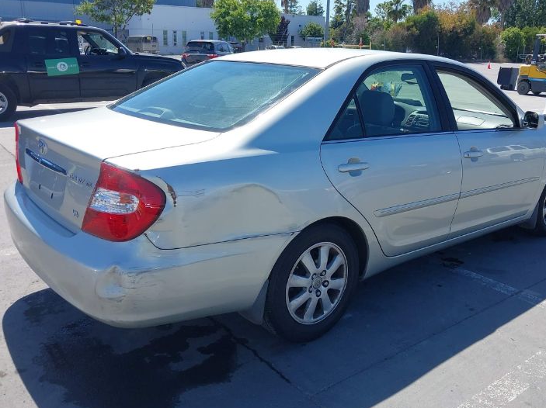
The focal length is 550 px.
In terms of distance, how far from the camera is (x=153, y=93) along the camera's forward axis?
151 inches

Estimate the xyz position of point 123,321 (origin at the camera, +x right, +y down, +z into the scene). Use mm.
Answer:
(-703, 555, 2638)

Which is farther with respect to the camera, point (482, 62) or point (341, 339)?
point (482, 62)

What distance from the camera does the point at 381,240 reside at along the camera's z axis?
350cm

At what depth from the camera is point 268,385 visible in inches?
114

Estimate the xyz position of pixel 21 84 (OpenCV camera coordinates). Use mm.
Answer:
(-4684, -2235, 10484)

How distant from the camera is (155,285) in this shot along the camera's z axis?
258 centimetres

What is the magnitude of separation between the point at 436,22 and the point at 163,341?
52592 millimetres

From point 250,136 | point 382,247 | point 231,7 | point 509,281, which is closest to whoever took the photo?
point 250,136

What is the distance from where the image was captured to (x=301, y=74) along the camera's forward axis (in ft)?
11.1

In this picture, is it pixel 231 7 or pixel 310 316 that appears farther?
pixel 231 7

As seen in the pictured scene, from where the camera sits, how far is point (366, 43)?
5251cm

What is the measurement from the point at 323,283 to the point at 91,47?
9651mm

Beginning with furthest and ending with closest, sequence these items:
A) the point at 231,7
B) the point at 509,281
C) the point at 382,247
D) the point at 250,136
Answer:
1. the point at 231,7
2. the point at 509,281
3. the point at 382,247
4. the point at 250,136

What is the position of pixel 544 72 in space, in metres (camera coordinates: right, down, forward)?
(9.56, -4.64, 19.30)

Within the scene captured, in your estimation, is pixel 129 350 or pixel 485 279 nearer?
pixel 129 350

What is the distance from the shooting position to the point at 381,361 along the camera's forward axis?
3.14 metres

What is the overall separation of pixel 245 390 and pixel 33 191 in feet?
5.45

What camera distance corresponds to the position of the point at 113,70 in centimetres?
1141

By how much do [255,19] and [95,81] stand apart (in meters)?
41.9

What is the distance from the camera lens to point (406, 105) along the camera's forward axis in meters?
3.90

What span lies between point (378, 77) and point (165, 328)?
2111mm

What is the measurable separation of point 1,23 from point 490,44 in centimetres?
5074
